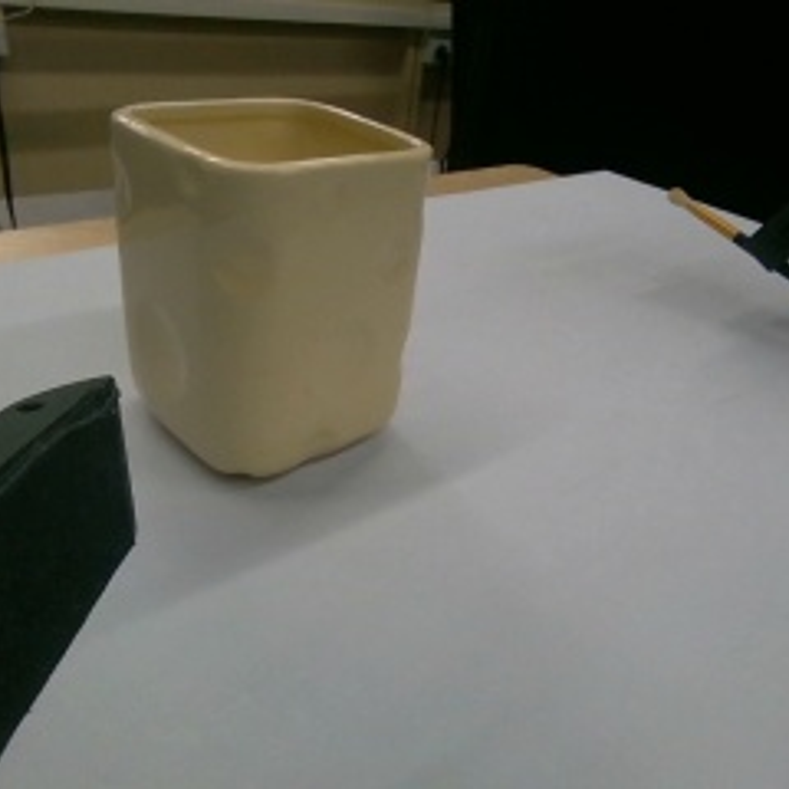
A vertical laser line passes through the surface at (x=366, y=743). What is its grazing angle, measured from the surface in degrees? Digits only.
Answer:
90
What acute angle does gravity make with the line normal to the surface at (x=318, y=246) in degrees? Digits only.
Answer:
89
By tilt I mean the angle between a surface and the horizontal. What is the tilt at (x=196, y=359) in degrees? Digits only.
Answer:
89
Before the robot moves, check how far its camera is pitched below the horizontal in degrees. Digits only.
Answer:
32
